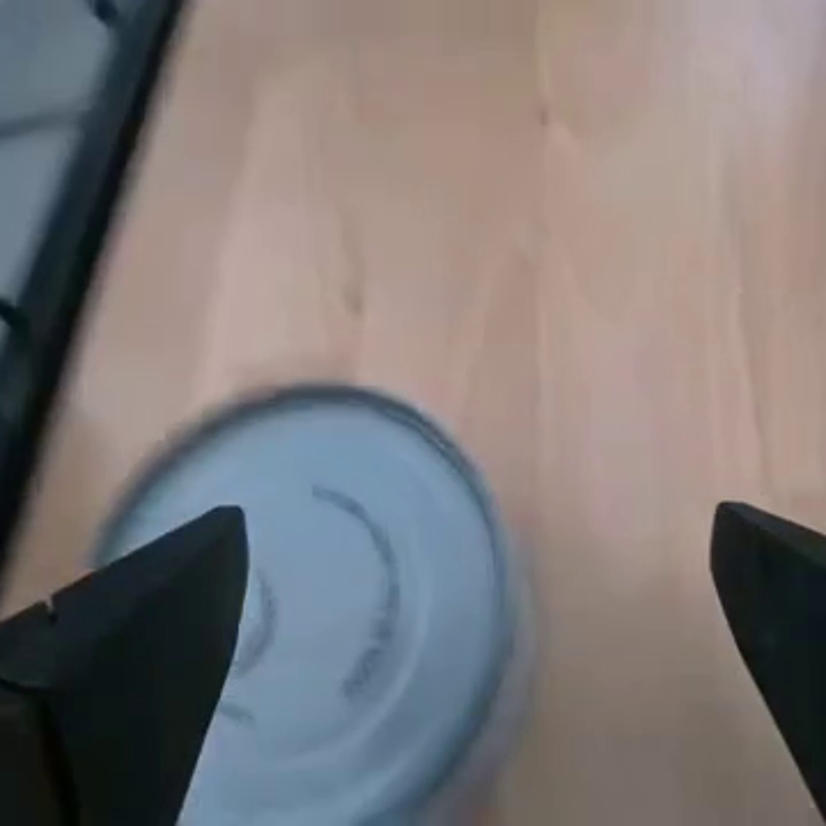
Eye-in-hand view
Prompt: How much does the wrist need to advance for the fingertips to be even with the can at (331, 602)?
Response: around 0.015 m

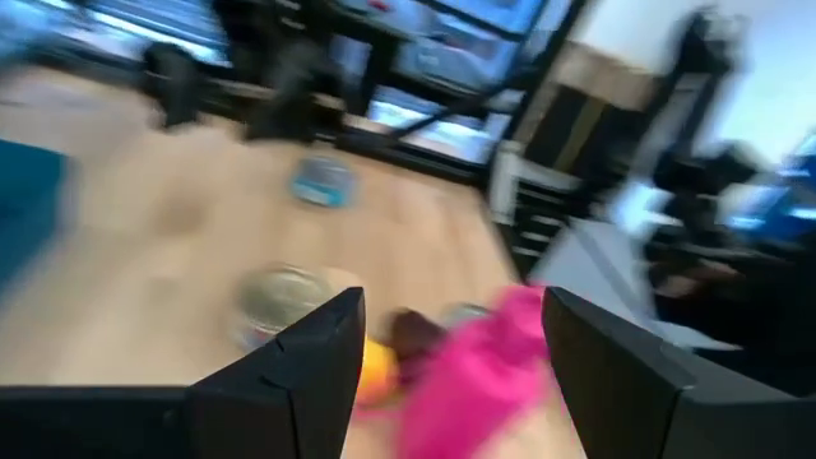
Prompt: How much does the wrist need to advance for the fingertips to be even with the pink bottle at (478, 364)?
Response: around 0.125 m

